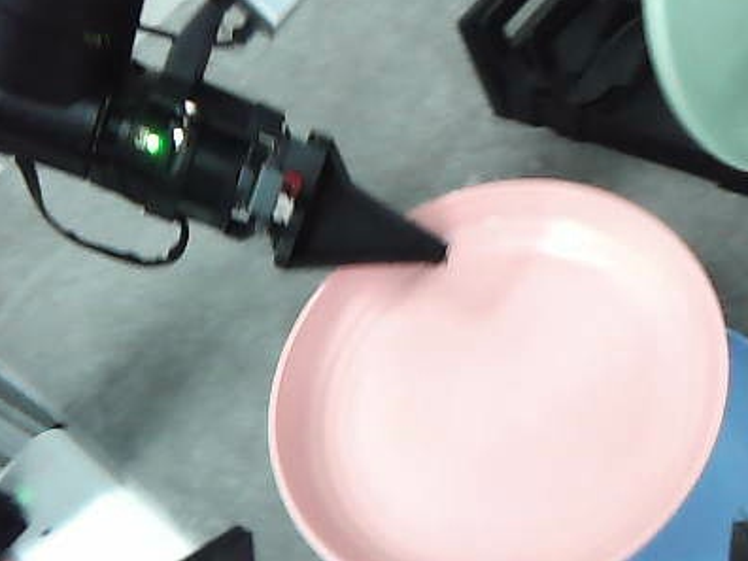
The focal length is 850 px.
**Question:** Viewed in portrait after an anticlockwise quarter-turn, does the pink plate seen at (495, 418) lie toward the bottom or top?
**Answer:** Top

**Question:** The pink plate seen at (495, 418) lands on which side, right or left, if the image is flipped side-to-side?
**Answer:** Left

